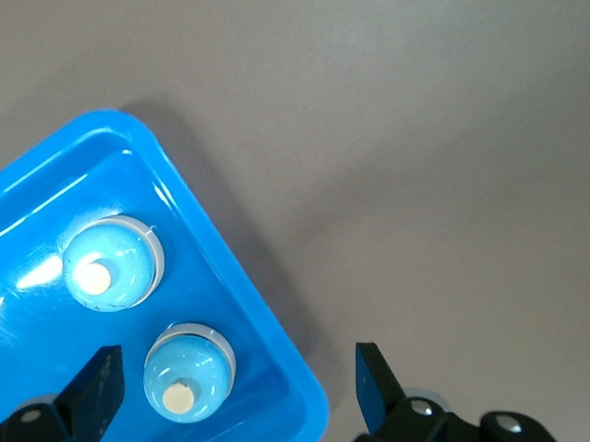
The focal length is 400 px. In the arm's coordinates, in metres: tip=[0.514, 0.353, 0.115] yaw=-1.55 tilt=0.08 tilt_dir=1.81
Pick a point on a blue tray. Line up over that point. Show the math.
Blue tray: at (13, 336)
Where the gripper would land: (261, 268)
Error right in the image ≈ -0.187 m
Error up in the image ≈ -0.054 m
Image right, in the arm's axes = (cos(yaw), sin(yaw)) = (cos(-1.55), sin(-1.55)) = (0.021, -1.000)
Image up, in the arm's axes = (-sin(yaw), cos(yaw)) = (1.000, 0.021)
Move = error right · image right + error up · image up = -0.187 · (0.021, -1.000) + (-0.054) · (1.000, 0.021) = (-0.058, 0.186) m
New position = tip + move = (0.514, 0.353) + (-0.058, 0.186) = (0.456, 0.539) m
Length of the move = √((-0.058)² + 0.186²) = 0.195 m
Lined up before moving (within 0.02 m)? 0.195 ≥ 0.02, so no
